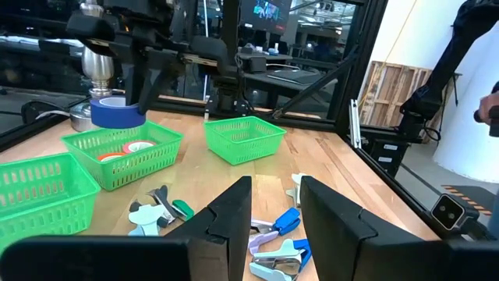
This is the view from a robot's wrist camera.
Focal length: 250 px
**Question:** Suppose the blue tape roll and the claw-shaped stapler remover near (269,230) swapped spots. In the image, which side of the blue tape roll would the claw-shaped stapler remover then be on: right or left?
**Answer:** left

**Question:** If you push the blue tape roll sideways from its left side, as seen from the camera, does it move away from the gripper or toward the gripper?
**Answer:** toward the gripper

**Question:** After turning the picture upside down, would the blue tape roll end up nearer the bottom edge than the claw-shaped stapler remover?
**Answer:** yes

